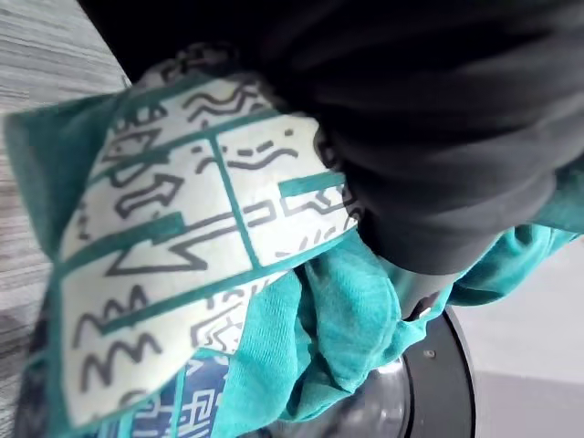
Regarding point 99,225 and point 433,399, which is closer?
point 99,225

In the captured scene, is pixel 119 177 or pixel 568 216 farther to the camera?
pixel 568 216

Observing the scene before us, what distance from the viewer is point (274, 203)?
6.0cm

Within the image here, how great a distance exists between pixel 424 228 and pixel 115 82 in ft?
2.569

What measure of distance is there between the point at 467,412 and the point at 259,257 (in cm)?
31.7

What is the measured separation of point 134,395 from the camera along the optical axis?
0.157ft

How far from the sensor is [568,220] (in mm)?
79

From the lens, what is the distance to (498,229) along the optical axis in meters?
0.065

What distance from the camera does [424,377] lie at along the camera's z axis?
0.281 metres

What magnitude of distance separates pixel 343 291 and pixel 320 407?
4.9 centimetres

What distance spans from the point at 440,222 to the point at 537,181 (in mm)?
23

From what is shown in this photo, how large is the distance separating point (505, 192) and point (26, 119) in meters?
0.107

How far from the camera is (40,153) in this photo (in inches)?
2.33

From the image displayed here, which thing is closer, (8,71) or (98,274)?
(98,274)

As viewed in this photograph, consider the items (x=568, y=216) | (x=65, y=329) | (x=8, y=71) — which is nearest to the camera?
(x=65, y=329)

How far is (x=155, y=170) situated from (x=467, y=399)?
33.4cm

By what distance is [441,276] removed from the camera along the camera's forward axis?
0.077 metres

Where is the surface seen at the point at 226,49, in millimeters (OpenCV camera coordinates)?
(-16, -39, 61)

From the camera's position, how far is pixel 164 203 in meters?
0.055

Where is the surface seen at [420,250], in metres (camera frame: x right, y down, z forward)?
(0.031, 0.006, 0.070)

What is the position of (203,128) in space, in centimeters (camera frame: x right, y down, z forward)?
(-2.0, -2.1, 5.9)

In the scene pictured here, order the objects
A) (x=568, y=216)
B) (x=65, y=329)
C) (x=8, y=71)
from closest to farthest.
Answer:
(x=65, y=329) → (x=568, y=216) → (x=8, y=71)

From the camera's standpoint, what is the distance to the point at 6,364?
432 millimetres
